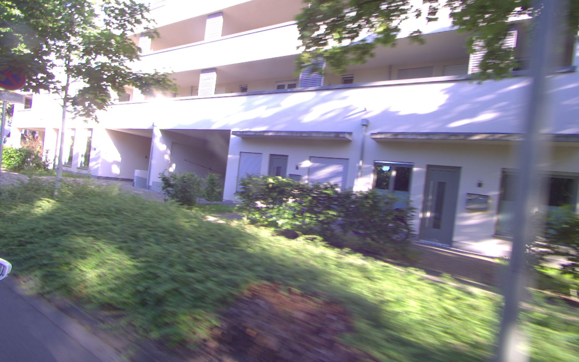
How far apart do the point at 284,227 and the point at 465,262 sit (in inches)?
181

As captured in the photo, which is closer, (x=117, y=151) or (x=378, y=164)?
(x=378, y=164)

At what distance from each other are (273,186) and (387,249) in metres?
3.48

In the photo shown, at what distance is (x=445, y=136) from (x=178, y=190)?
29.7 ft

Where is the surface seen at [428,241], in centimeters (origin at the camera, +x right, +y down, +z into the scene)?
(453, 166, 982)

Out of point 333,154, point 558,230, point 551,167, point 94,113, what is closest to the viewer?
point 551,167

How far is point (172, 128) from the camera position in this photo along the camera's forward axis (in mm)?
17133

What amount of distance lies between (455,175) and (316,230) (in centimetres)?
476

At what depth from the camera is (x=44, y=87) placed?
22.6 feet

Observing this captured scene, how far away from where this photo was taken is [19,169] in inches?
823

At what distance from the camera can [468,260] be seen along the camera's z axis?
7.62 m

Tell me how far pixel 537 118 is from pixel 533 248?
2.34ft

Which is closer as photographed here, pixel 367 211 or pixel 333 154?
pixel 367 211

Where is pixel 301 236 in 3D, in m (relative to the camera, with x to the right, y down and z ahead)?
(0.31, 1.26, 8.30)

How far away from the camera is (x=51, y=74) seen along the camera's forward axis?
6482 mm

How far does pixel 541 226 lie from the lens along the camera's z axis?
5.08ft

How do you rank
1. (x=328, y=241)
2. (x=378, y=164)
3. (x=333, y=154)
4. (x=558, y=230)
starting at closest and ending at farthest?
(x=558, y=230)
(x=328, y=241)
(x=378, y=164)
(x=333, y=154)

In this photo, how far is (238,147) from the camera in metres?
14.3

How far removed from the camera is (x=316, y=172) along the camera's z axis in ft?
39.7

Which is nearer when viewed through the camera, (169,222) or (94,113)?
(169,222)

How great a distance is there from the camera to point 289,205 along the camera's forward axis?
322 inches

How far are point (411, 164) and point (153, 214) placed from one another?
8432mm

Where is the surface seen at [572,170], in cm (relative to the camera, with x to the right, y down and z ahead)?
(752, -48, 794)
